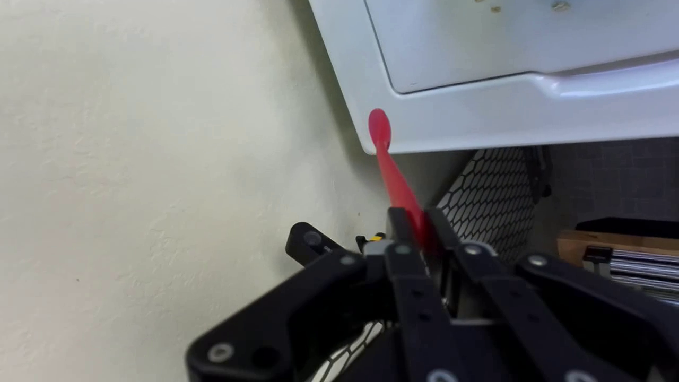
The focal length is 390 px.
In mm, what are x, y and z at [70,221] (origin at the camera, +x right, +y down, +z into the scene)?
(-271, 29, 389)

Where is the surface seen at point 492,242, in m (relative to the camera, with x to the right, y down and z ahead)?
(0.382, 0.129, 0.993)

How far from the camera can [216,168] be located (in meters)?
0.503

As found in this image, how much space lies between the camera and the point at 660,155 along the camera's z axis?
1.184 metres

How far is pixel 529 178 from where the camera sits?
1.185 metres

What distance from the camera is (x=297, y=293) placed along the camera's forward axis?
10.3 centimetres

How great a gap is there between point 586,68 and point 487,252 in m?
0.335

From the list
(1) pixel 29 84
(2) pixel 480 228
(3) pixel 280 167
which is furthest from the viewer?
(2) pixel 480 228

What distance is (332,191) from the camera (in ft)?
2.165

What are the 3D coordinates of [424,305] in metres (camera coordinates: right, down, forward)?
(0.019, 0.027, 0.092)

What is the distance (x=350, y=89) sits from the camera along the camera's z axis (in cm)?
55.2

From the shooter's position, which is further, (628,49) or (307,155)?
(307,155)

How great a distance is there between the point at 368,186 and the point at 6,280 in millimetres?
523

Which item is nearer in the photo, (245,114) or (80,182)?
(80,182)

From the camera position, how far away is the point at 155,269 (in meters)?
0.450

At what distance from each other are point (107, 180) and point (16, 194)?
0.076m

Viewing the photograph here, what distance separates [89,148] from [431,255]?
39.1 centimetres

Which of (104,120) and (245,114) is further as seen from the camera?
(245,114)

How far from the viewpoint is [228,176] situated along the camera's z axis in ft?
1.694

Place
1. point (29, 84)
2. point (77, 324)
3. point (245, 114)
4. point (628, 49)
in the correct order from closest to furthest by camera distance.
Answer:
point (628, 49) → point (29, 84) → point (77, 324) → point (245, 114)

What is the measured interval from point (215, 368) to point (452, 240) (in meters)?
0.088

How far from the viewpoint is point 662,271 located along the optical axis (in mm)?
609
